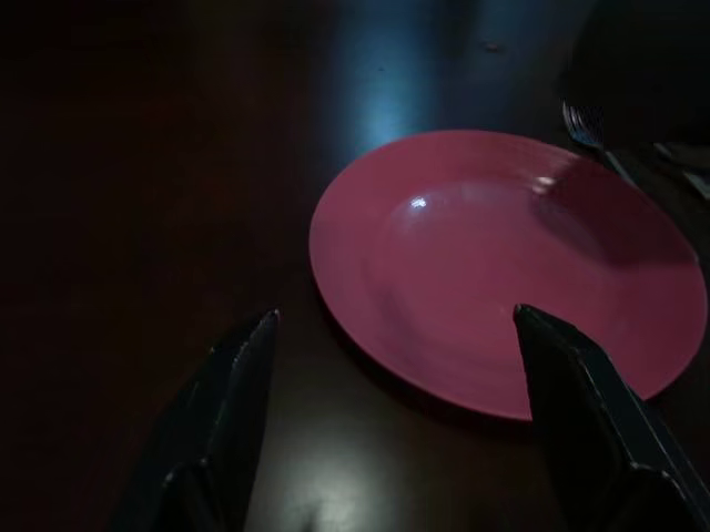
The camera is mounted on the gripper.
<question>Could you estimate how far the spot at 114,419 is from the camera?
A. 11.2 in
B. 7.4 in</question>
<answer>B. 7.4 in</answer>
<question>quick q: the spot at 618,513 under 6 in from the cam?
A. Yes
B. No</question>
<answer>A. Yes</answer>
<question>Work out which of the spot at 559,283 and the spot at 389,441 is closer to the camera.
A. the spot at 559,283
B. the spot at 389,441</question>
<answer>B. the spot at 389,441</answer>
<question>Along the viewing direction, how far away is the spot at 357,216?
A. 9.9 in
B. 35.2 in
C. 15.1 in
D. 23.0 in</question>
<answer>A. 9.9 in</answer>
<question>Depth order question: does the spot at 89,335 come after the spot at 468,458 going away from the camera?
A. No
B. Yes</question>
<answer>B. Yes</answer>
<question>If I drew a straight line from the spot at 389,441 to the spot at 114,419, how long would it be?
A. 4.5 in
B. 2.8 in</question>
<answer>A. 4.5 in</answer>
